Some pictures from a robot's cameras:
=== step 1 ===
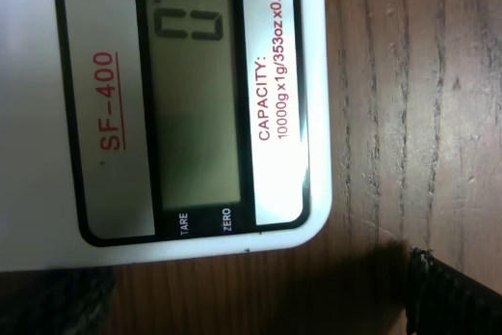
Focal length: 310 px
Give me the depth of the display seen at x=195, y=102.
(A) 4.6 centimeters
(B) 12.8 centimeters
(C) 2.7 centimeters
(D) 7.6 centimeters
(D)
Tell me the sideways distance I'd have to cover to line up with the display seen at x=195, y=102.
Left by 1.5 centimeters
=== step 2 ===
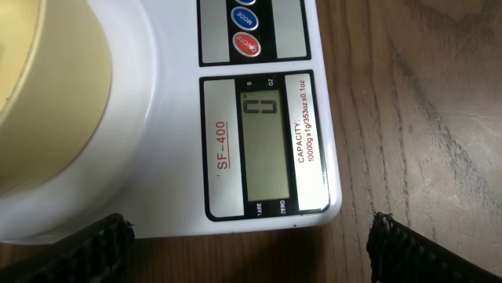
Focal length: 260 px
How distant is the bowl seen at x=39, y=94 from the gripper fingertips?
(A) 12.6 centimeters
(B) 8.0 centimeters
(B)
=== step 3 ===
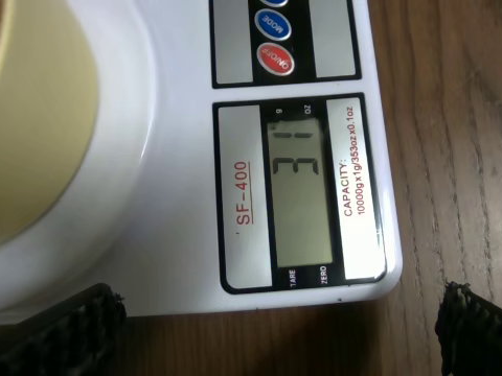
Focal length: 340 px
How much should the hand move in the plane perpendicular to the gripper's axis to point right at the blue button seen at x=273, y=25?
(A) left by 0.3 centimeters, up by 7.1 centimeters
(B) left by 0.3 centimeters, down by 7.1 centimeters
(A)
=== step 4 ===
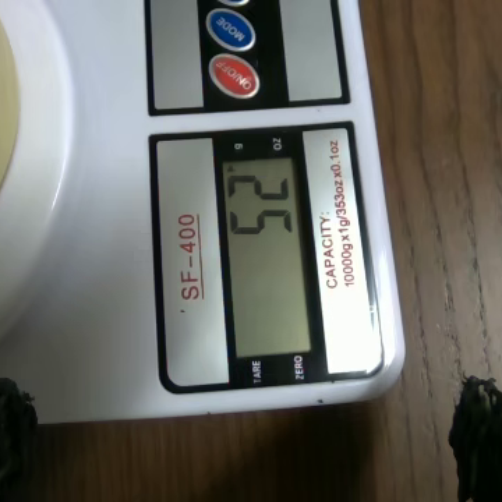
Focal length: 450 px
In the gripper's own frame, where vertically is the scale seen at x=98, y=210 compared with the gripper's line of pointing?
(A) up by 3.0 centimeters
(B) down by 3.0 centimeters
(A)
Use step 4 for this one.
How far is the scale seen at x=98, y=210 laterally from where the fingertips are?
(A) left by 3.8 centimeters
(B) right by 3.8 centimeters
(A)
